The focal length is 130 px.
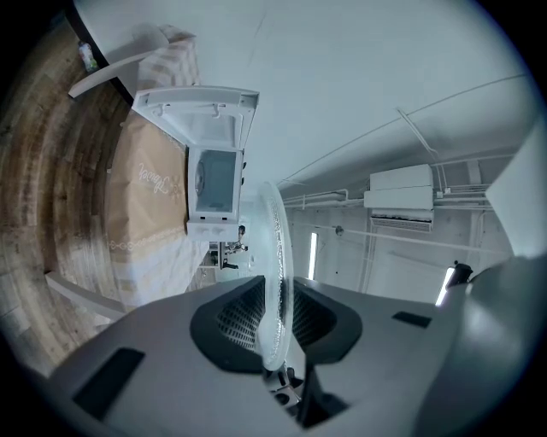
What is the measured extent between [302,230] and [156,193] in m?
4.72

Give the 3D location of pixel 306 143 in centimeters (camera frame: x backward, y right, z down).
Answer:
(-136.3, 37.8, -84.9)

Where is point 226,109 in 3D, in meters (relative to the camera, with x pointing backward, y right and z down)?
(-0.188, -0.086, -0.195)

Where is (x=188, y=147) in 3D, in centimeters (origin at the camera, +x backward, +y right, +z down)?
(-46.8, -37.3, -30.6)

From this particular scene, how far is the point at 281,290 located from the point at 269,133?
1.44 metres

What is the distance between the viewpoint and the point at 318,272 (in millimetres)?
3761

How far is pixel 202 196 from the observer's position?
54.0cm

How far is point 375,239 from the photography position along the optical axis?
203.6 cm

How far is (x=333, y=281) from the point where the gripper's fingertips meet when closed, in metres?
3.82

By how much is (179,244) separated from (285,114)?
116.4 centimetres

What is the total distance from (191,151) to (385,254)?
9.380 feet

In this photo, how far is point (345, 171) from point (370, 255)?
63.98 inches

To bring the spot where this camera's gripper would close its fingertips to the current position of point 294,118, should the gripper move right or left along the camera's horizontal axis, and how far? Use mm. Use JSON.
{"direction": "right", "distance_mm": 169}

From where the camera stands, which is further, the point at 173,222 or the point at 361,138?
the point at 361,138

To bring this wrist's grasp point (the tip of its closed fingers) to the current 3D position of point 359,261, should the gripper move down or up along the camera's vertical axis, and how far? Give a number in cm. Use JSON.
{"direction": "down", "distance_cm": 93.2}

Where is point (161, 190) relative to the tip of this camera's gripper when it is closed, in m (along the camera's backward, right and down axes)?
(-0.206, -0.345, -0.132)

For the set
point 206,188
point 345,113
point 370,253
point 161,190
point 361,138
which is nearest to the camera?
point 161,190

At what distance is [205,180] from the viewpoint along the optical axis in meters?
0.53

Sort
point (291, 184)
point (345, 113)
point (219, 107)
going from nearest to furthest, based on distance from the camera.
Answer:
point (219, 107)
point (345, 113)
point (291, 184)

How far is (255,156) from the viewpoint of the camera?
177.9cm

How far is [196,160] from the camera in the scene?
1.568ft

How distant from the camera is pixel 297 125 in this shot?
3.447 ft

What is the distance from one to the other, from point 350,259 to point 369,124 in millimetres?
2764

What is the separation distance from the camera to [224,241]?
1.922ft

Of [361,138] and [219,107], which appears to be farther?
[361,138]

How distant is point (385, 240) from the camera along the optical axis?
1849 millimetres

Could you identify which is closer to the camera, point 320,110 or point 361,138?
point 320,110
